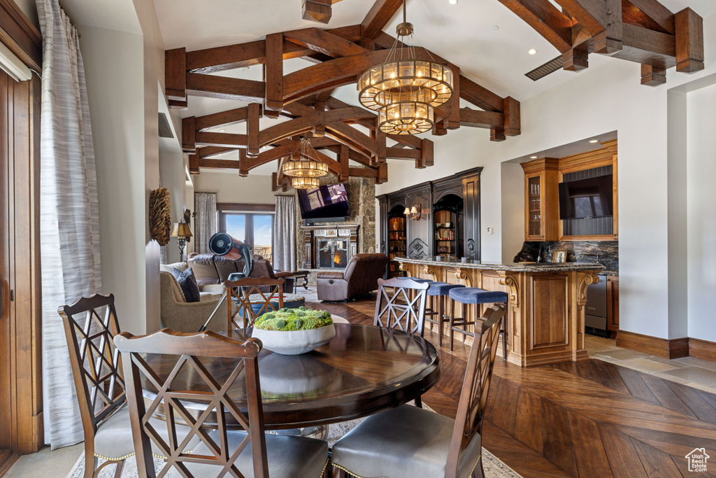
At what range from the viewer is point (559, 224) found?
20.1 feet

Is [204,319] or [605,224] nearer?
[204,319]

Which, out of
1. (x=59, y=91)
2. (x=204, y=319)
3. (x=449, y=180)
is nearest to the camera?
(x=59, y=91)

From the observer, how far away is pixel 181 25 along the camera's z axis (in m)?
3.77

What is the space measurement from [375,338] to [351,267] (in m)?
5.49

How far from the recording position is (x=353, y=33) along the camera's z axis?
16.5ft

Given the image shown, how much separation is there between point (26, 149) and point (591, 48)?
425cm

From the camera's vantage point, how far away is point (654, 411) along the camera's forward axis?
2779mm

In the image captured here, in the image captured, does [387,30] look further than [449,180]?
No

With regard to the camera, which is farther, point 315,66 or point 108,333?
point 315,66

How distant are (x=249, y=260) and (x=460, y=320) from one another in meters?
2.59

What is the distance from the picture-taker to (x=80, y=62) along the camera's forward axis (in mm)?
2486

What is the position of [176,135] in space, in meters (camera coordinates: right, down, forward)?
(-2.64, -1.51, 5.76)

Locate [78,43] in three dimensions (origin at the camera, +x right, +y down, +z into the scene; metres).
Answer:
(-1.83, -1.28, 2.59)

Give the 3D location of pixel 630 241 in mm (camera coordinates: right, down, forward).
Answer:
(3011, 23, 4375)

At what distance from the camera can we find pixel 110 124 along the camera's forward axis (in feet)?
8.91

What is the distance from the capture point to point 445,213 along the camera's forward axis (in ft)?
28.7

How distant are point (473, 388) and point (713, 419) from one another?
8.13 ft

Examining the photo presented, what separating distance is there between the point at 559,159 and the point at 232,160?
7070 mm

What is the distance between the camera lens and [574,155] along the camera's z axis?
5797mm

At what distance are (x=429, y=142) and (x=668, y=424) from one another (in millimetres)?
6277

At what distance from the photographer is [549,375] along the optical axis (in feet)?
11.8

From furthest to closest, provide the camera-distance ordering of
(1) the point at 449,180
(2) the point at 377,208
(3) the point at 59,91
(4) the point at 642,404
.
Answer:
(2) the point at 377,208 → (1) the point at 449,180 → (4) the point at 642,404 → (3) the point at 59,91
